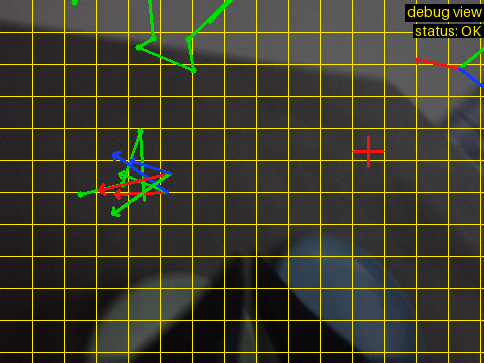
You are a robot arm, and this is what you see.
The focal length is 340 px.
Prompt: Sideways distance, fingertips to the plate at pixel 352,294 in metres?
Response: 0.137m to the right.

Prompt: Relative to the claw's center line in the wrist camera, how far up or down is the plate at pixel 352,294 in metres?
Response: 0.227m down.

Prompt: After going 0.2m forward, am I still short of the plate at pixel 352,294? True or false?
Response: True.

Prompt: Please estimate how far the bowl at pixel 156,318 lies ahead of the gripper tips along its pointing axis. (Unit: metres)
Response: 0.151m.

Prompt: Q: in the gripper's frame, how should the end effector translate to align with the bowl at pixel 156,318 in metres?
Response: 0.086m to the left, 0.160m down.

